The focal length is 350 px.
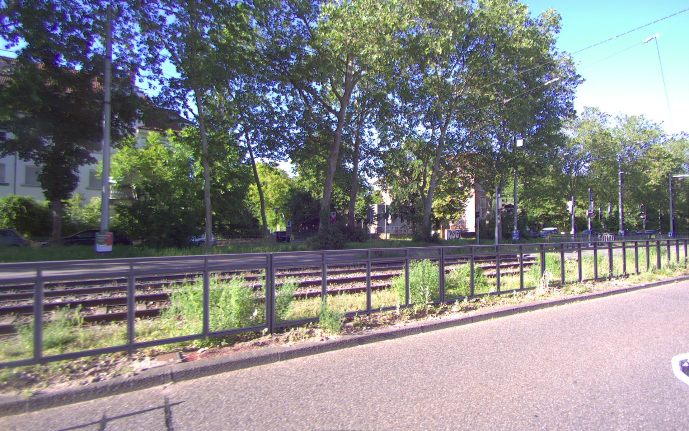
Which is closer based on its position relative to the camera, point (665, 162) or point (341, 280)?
point (341, 280)

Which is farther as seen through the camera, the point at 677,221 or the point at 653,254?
the point at 677,221

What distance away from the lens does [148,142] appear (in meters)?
33.8

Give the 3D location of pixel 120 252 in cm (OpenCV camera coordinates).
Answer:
(-1107, 161, 1723)

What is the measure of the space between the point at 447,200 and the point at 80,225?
46.9m

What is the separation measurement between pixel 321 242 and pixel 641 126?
55.3 m

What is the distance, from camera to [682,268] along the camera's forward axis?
1048 centimetres

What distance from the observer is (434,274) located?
19.4 ft

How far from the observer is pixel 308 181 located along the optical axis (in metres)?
46.6

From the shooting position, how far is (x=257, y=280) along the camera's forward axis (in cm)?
984

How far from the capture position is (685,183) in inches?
2438

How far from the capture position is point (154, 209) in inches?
755

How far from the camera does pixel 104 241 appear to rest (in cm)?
1681

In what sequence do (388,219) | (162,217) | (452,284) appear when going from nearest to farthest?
(452,284), (162,217), (388,219)

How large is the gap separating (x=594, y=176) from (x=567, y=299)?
58.3m

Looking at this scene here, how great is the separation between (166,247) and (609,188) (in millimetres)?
59404

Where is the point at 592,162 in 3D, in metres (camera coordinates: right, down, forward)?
(34.93, -7.66, 50.28)

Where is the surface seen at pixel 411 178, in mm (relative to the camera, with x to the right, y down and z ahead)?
(11700, -6967, 64187)

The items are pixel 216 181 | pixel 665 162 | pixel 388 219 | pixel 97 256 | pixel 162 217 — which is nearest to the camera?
pixel 97 256

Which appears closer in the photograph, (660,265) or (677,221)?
(660,265)

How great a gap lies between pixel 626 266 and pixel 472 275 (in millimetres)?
5840

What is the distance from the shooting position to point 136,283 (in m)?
9.68

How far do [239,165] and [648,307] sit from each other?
3414cm
